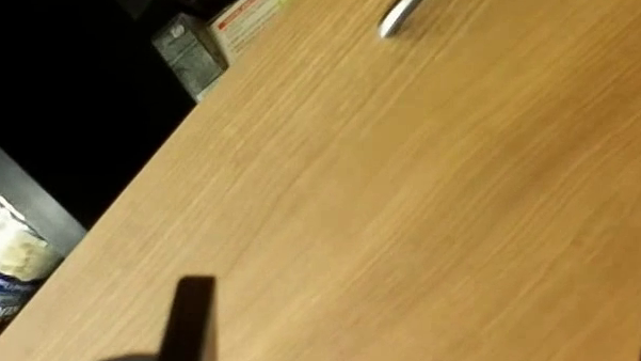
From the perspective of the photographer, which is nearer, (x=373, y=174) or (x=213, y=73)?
(x=373, y=174)

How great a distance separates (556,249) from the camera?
1.349 feet

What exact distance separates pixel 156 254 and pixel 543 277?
0.212 m

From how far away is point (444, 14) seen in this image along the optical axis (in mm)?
402

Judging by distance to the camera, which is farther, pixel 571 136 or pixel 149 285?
pixel 149 285

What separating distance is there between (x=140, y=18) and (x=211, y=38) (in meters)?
0.056

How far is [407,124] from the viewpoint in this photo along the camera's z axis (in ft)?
1.353

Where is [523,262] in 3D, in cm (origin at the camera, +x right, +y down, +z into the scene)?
(10.6, 4.3, 41.4)

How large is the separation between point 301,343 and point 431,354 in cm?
7.2

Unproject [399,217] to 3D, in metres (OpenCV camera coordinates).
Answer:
(0.042, 0.020, 0.419)

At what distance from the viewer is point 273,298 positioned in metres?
0.435

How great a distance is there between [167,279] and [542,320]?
20.7 centimetres

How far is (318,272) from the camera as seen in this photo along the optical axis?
42.9 cm

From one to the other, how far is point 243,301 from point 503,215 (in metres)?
0.150

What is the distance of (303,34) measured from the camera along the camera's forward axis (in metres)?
0.413

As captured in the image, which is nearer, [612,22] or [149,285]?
[612,22]

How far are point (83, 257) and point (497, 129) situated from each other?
0.241 m

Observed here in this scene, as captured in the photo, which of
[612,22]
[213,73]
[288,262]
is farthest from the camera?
[213,73]

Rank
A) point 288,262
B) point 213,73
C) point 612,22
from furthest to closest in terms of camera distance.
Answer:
1. point 213,73
2. point 288,262
3. point 612,22

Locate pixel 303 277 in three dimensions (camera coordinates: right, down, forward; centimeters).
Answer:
(-1.0, 5.4, 43.1)

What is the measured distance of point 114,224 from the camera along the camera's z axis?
0.441m

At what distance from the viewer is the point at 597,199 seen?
0.405 meters

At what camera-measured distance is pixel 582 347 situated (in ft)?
1.365
